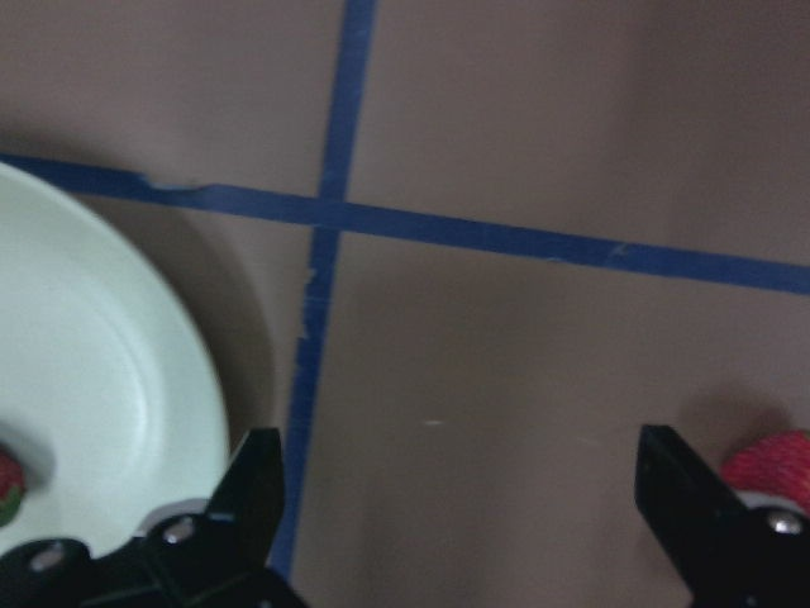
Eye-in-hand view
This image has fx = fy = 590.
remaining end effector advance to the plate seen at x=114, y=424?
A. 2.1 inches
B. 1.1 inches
A
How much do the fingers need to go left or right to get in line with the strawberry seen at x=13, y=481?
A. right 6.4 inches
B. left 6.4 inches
B
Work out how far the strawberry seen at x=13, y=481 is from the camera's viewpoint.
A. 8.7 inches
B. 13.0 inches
A
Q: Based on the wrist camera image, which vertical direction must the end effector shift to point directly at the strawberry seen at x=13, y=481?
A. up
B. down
B
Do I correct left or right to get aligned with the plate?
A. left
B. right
A
